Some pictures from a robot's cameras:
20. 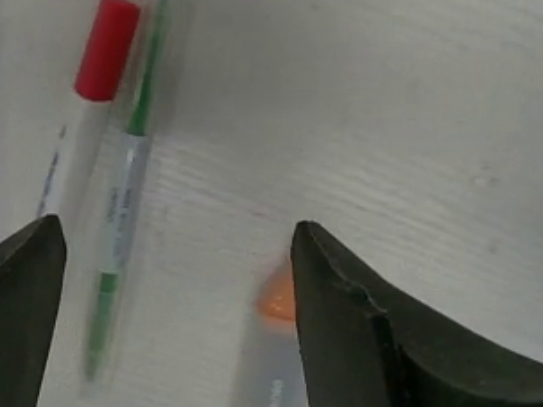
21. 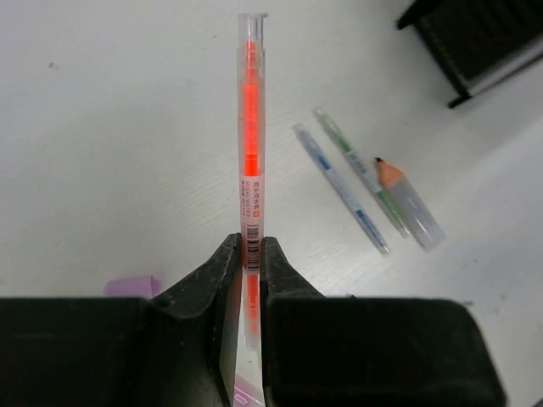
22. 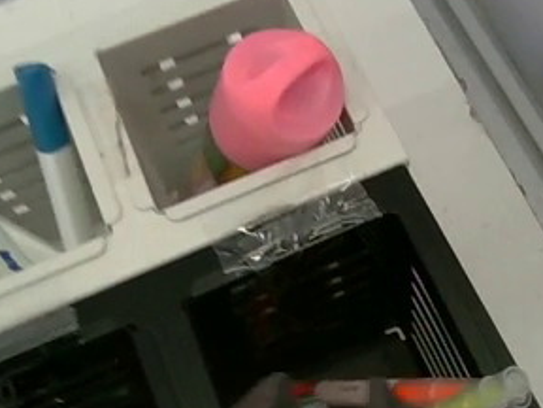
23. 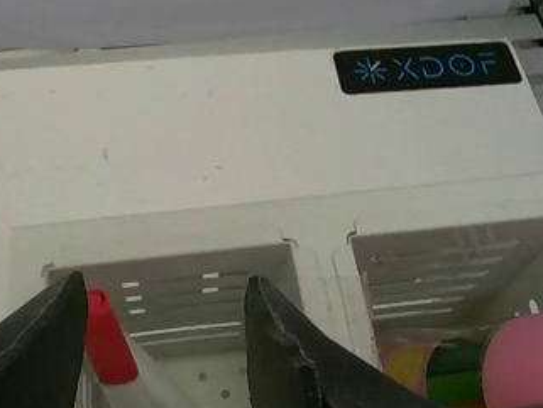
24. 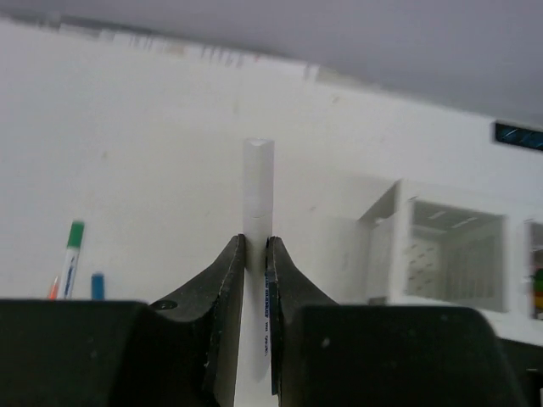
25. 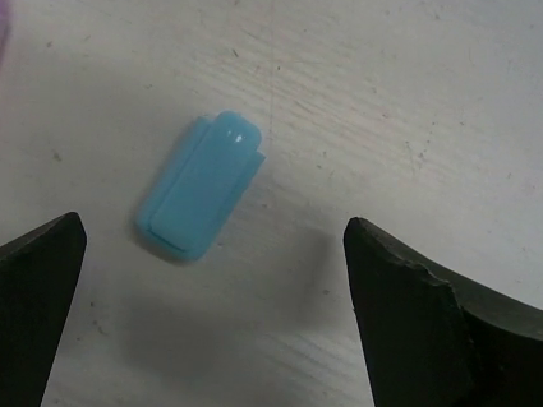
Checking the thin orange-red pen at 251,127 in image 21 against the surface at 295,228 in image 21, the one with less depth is the thin orange-red pen at 251,127 in image 21.
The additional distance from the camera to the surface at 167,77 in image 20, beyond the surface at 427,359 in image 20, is 0.132 m.
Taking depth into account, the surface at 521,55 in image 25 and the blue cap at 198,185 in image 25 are 0.113 m apart.
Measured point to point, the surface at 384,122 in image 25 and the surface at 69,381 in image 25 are 0.132 m apart.
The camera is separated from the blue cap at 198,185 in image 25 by 0.140 m.
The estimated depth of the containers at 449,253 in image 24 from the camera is 0.328 m.
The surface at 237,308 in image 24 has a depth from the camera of 0.113 m.
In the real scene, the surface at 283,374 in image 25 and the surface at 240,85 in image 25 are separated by 0.095 m, point to point.
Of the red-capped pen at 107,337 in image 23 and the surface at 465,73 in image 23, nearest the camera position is the red-capped pen at 107,337 in image 23.
